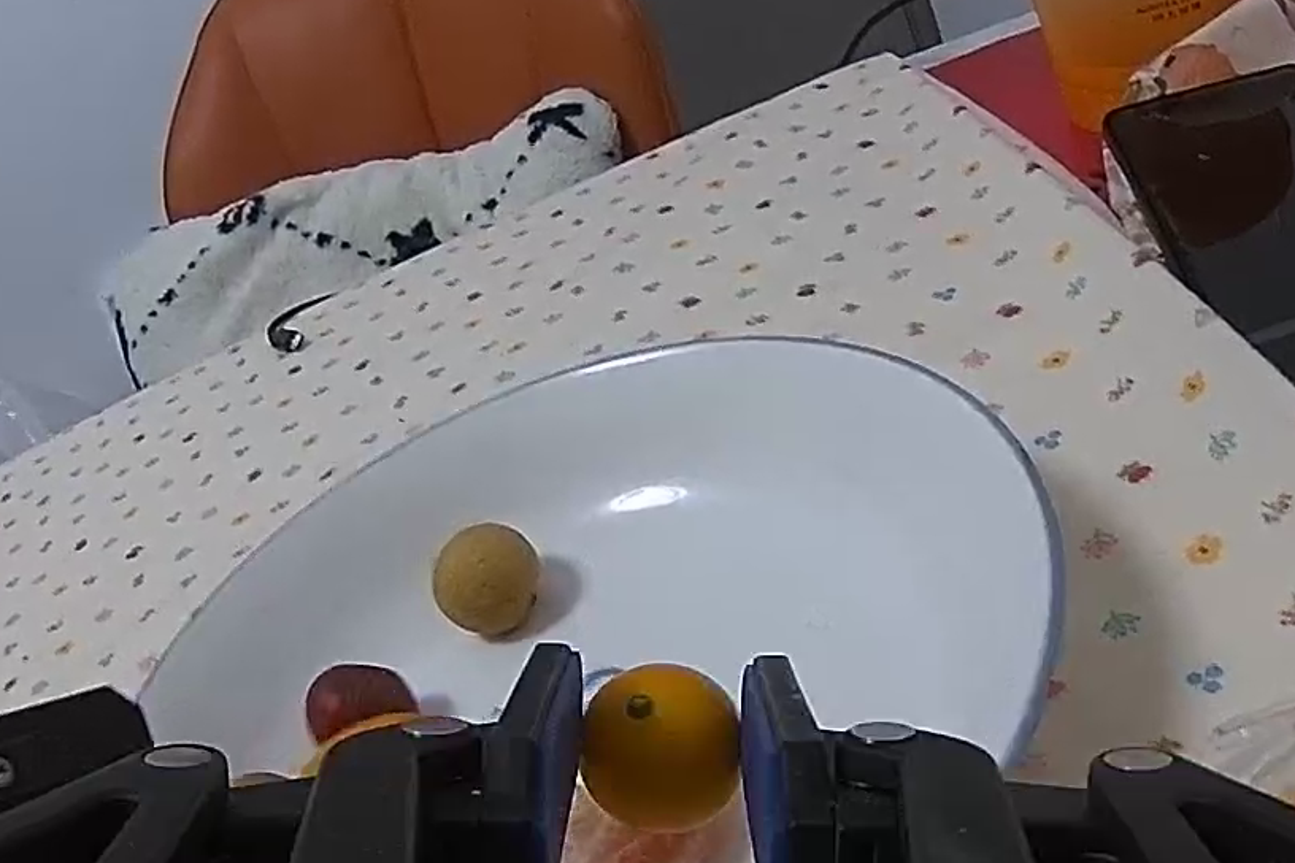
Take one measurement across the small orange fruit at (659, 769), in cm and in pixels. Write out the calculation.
Physical span ≈ 1.9 cm
Opposite edges: (659, 663), (659, 832)
Span in the image = 832 - 663 = 169 px
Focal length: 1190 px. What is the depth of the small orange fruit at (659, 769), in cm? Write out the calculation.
Depth = focal length * physical span / span in the image = 1190 * 1.9 / 169 = 13.4 cm
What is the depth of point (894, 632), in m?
0.227
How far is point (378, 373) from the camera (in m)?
0.476
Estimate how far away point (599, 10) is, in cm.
85.6
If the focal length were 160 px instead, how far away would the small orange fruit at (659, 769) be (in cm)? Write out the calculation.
Depth = focal length * physical span / span in the image = 160 * 1.9 / 169 = 1.8 cm
